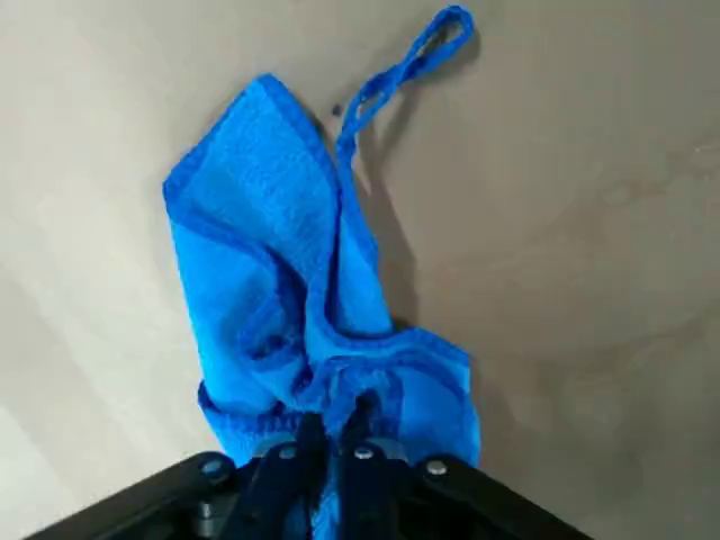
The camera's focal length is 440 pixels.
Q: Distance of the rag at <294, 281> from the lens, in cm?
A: The rag at <294, 281> is at a depth of 14.2 cm.
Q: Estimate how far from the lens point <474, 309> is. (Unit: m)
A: Along the camera's viewing axis, point <474, 309> is 0.145 m out.
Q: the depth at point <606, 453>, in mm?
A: The depth of point <606, 453> is 165 mm.
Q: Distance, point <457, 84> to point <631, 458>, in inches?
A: The distance of point <457, 84> from point <631, 458> is about 6.0 in.
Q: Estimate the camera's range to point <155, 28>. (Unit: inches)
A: Relative to the camera, point <155, 28> sits at a depth of 4.7 in.
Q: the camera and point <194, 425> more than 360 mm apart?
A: no
